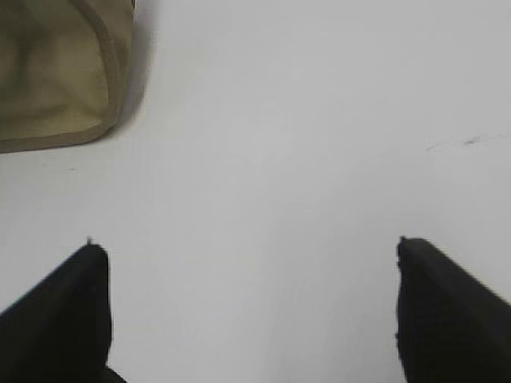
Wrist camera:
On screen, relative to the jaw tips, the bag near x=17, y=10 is higher.
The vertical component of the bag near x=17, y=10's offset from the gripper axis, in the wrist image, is 2.0 cm up.
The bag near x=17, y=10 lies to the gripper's left.
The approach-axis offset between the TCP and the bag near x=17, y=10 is 28.0 cm.
